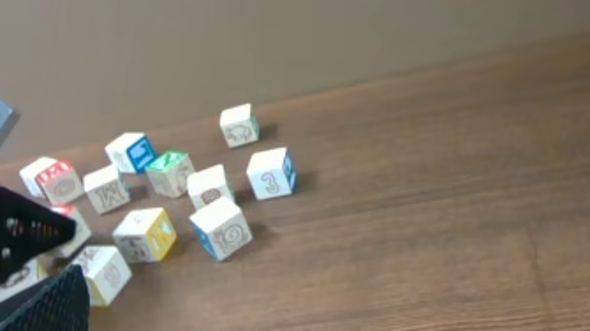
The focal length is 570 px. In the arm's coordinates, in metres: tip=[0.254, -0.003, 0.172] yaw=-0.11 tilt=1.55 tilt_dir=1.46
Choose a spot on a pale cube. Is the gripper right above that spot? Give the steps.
Pale cube: pixel (217, 219)
Where the gripper would land: below the picture
Gap right in the picture ≈ -0.145 m
Gap up in the picture ≈ 0.257 m
Picture right, in the arm's axes = (cos(yaw), sin(yaw)) = (cos(-0.11), sin(-0.11)) = (0.994, -0.110)
Picture up, in the arm's axes = (-sin(yaw), cos(yaw)) = (0.110, 0.994)
Move = gap right × picture right + gap up × picture up = -0.145 × (0.994, -0.110) + 0.257 × (0.110, 0.994) = (-0.116, 0.271) m
Goal = tip + move = (0.254, -0.003) + (-0.116, 0.271) = (0.138, 0.268) m
Distance to move = √((-0.116)² + 0.271²) = 0.295 m
Lined up (within 0.02 m)? 0.295 ≥ 0.02, so no
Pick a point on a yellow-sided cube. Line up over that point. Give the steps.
Yellow-sided cube: pixel (147, 233)
Where the gripper would land: below the picture
Gap right in the picture ≈ -0.202 m
Gap up in the picture ≈ 0.261 m
Picture right, in the arm's axes = (cos(yaw), sin(yaw)) = (cos(-0.11), sin(-0.11)) = (0.994, -0.110)
Picture up, in the arm's axes = (-sin(yaw), cos(yaw)) = (0.110, 0.994)
Move = gap right × picture right + gap up × picture up = -0.202 × (0.994, -0.110) + 0.261 × (0.110, 0.994) = (-0.172, 0.282) m
Goal = tip + move = (0.254, -0.003) + (-0.172, 0.282) = (0.082, 0.279) m
Distance to move = √((-0.172)² + 0.282²) = 0.330 m
Lined up before moving (within 0.02 m)? 0.330 ≥ 0.02, so no
